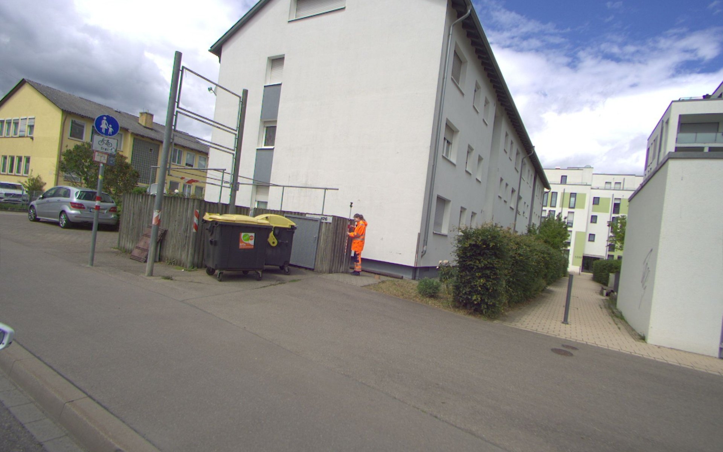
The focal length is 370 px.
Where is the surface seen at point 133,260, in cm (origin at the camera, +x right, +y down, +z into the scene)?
(-560, 58, 904)

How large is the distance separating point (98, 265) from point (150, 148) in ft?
108

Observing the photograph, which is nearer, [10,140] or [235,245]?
[235,245]

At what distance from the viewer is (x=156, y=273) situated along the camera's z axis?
786 centimetres

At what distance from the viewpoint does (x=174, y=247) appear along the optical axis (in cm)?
895

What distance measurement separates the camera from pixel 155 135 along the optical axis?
38.1m

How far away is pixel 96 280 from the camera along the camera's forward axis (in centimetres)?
648

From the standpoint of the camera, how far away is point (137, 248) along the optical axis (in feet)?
29.9

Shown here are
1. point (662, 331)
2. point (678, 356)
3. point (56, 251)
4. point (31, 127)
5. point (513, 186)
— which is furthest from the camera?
point (31, 127)

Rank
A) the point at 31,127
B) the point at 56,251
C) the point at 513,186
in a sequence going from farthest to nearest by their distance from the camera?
the point at 31,127 > the point at 513,186 > the point at 56,251

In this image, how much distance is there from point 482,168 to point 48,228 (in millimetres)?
18591

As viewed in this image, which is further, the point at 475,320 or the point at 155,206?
the point at 155,206

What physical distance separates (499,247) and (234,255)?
5.46 metres

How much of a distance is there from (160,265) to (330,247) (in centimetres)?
424

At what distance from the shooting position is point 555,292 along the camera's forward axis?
56.5 ft

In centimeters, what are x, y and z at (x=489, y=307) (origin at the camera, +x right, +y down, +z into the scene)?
(260, 142, 767)

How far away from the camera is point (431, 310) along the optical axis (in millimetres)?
7816

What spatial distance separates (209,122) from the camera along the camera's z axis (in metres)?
8.02

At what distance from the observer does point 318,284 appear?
8.86 meters

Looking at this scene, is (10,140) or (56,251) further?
(10,140)

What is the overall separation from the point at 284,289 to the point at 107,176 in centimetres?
1661

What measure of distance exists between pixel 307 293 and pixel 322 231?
310 centimetres

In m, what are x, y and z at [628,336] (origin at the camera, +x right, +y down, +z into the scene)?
(5.73, 2.10, 8.03)
